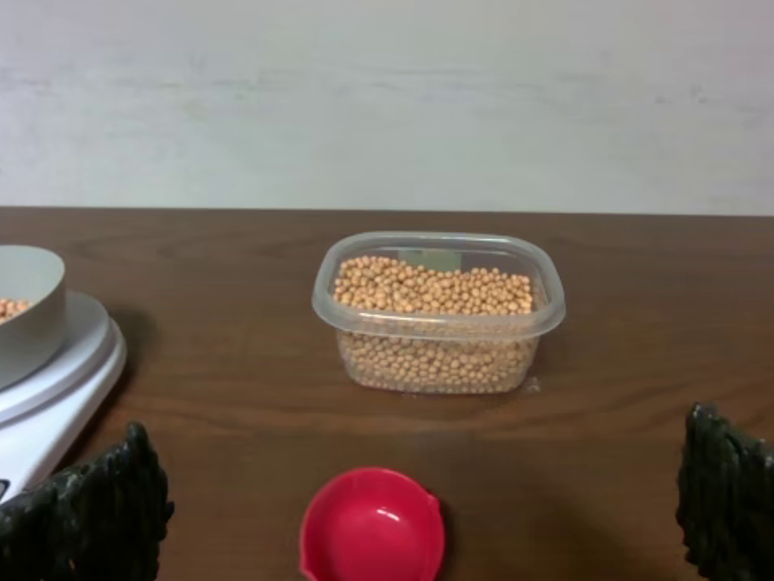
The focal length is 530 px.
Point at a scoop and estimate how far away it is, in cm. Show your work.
Position in the image: (373, 535)
Opposite edges: (303, 524), (442, 524)
Apparent size = 442 - 303 = 139 px
True size ≈ 6.4 cm
Distance = focal length * true size / apparent size = 530 * 6.4 / 139 = 24.4 cm
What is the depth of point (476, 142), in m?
0.59
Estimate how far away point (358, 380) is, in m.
0.35
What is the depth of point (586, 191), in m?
0.62
